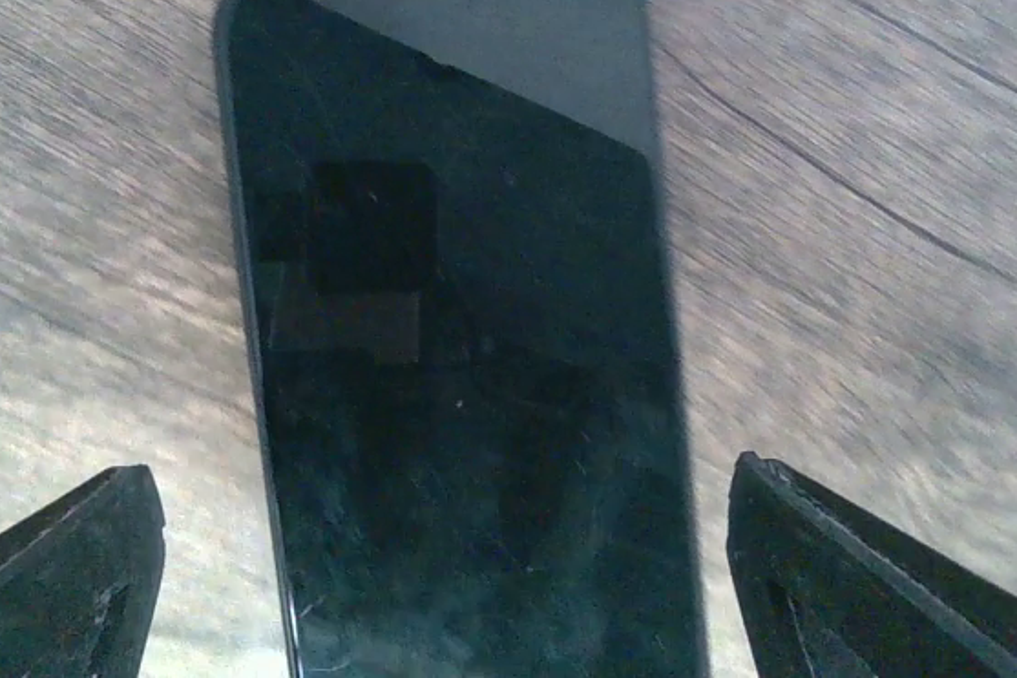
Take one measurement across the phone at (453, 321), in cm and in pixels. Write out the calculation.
Real span: about 7.2 cm
Opposite edges: (249, 340), (671, 302)
Span in the image = sqrt((671 - 249)^2 + (340 - 302)^2) = 424 px
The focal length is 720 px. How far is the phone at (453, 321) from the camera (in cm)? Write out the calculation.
Distance from the camera = focal length * real span / span in the image = 720 * 7.2 / 424 = 12.2 cm
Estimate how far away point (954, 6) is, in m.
0.134
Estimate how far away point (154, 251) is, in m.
0.120
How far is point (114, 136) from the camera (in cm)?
11.8
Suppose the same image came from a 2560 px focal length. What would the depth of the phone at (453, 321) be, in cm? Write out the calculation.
Distance from the camera = focal length * real span / span in the image = 2560 * 7.2 / 424 = 43.5 cm
